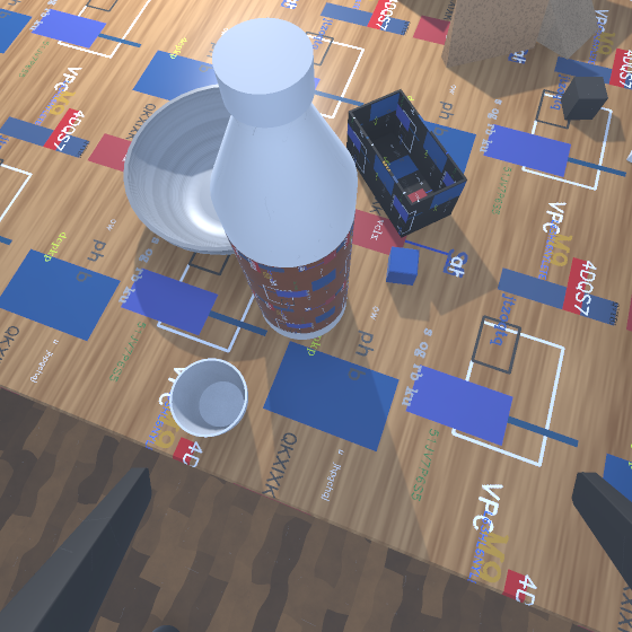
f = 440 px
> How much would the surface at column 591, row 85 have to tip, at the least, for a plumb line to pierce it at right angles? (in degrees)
0
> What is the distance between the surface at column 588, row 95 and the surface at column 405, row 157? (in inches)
6
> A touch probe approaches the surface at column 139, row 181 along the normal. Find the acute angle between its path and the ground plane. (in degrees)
23
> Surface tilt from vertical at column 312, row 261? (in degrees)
1
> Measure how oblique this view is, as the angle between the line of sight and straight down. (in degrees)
19
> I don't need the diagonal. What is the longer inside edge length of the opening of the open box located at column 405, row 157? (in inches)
3
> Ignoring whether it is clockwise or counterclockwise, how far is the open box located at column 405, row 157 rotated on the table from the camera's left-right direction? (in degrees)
64
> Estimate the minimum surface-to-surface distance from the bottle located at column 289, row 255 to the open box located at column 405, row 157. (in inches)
2
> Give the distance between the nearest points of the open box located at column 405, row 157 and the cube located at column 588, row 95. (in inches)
5
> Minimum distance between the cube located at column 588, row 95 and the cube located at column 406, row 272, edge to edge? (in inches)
7
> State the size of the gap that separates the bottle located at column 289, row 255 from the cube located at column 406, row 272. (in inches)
1
